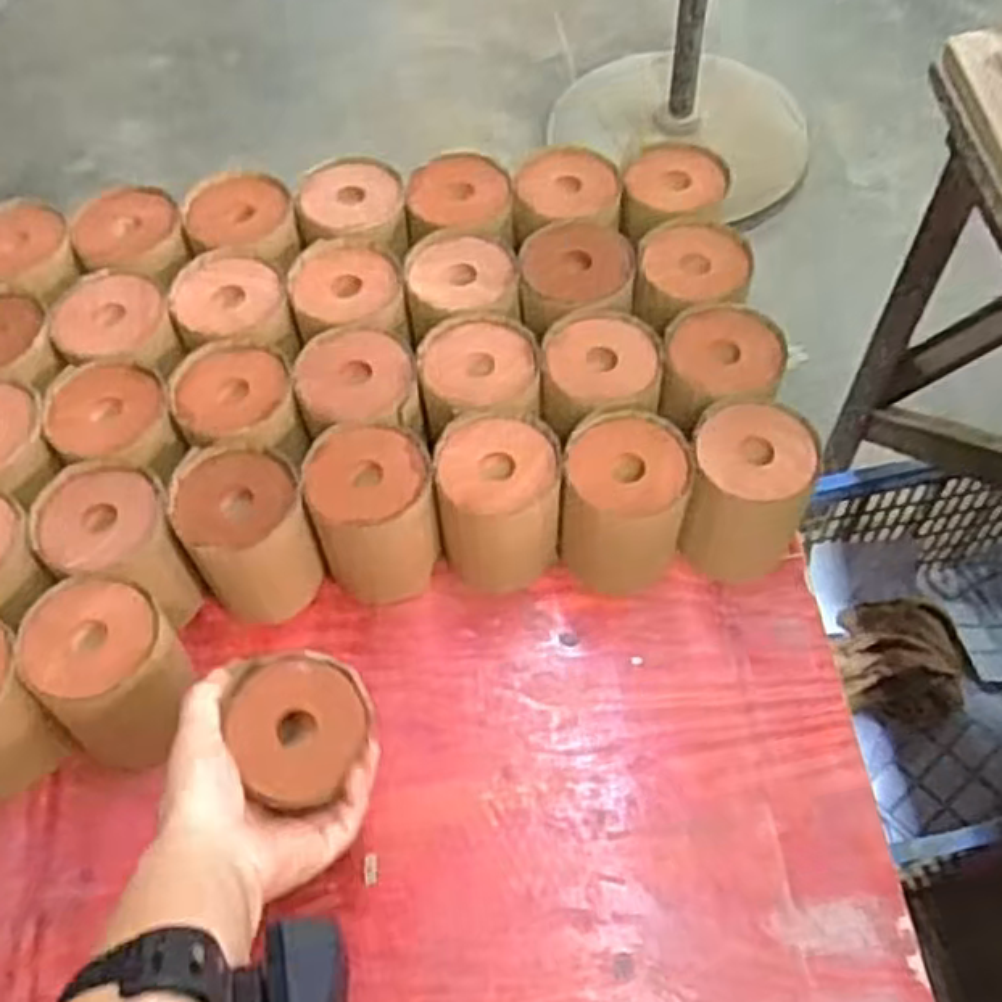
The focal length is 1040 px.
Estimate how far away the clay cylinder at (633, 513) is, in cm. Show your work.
Opposite edges: (625, 410), (625, 594)
Physical span ~ 12.7 cm
Span in pixels = 594 - 410 = 184 px
Depth = focal length * physical span / span in pixels = 1040 * 12.7 / 184 = 71.8 cm
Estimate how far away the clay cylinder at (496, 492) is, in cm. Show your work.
Opposite edges: (496, 414), (496, 594)
Physical span ~ 12.5 cm
Span in pixels = 594 - 414 = 180 px
Depth = focal length * physical span / span in pixels = 1040 * 12.5 / 180 = 72.2 cm
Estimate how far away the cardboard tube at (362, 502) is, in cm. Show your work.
Opposite edges: (372, 423), (372, 603)
Physical span ~ 12.4 cm
Span in pixels = 603 - 423 = 180 px
Depth = focal length * physical span / span in pixels = 1040 * 12.4 / 180 = 71.6 cm
